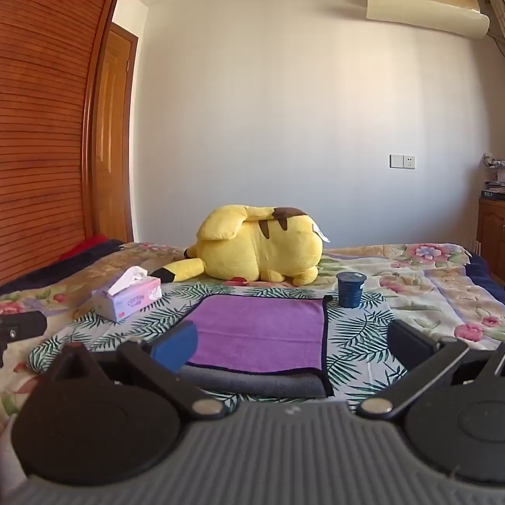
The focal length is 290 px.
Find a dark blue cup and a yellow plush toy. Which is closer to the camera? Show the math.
Dark blue cup: pixel (349, 281), depth ≈ 60.0 cm
Yellow plush toy: pixel (271, 244), depth ≈ 81.6 cm
Depths: 60.0 < 81.6
Closer: dark blue cup
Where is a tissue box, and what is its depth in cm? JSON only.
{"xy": [116, 307], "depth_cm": 49.5}
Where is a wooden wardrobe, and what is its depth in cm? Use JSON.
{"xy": [53, 206], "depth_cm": 72.8}
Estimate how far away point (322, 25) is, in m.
1.454
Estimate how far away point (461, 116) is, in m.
1.508
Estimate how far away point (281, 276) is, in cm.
82.9
